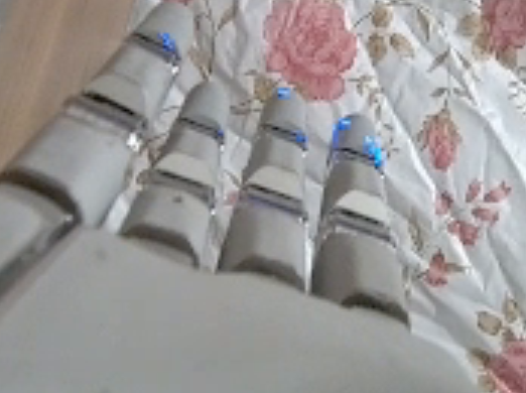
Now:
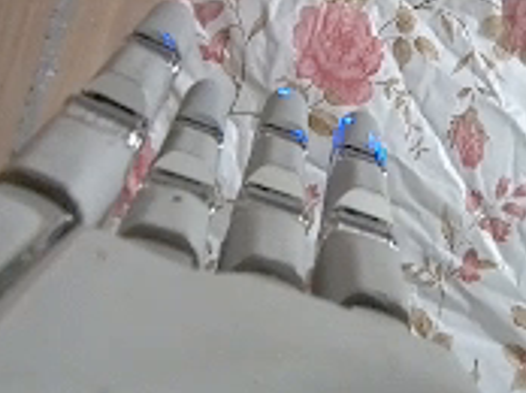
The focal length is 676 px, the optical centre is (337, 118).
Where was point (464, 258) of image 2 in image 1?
[431, 262]
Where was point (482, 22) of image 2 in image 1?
[460, 21]
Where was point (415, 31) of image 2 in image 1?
[391, 28]
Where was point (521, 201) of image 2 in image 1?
[491, 205]
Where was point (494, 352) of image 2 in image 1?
[458, 357]
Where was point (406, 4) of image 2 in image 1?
out of view
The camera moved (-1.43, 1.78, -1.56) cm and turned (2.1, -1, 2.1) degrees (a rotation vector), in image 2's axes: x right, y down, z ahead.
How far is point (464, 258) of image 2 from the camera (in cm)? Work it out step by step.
Match in image 1: (431, 262)
Lens distortion: small, but non-square pixels can throw off triangulation
Depth ≈ 56.2 cm
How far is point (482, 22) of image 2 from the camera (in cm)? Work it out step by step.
Match in image 1: (460, 21)
Lens distortion: small, but non-square pixels can throw off triangulation
Depth ≈ 59.0 cm
